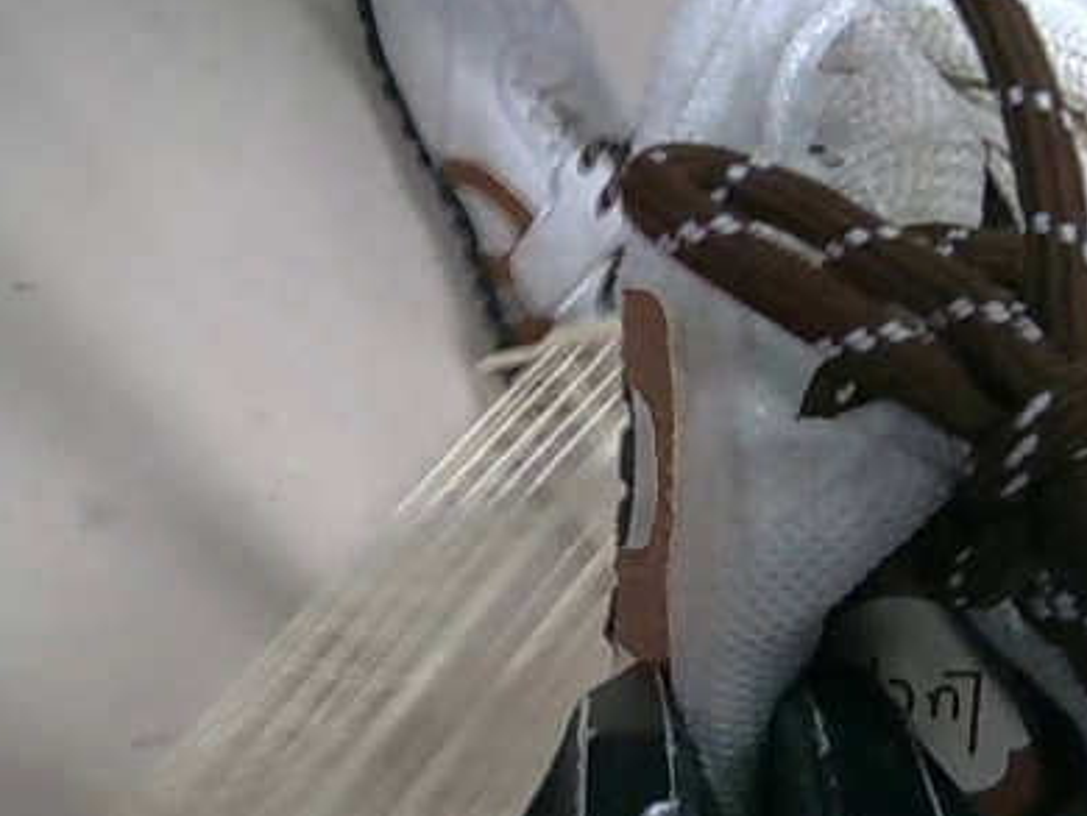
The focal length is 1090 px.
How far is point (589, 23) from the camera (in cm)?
38.5
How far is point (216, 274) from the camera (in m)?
0.287
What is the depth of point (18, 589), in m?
0.256
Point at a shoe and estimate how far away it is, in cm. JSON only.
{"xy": [475, 37], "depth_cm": 32.5}
